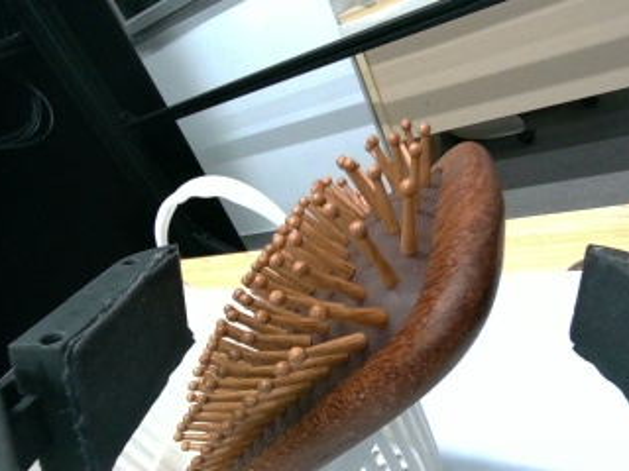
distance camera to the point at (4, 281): 1.24 m.
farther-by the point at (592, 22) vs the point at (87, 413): 0.92 m.
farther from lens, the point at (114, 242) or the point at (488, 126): The point at (488, 126).
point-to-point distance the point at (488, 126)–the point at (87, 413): 1.87 m.
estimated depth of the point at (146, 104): 1.36 m.
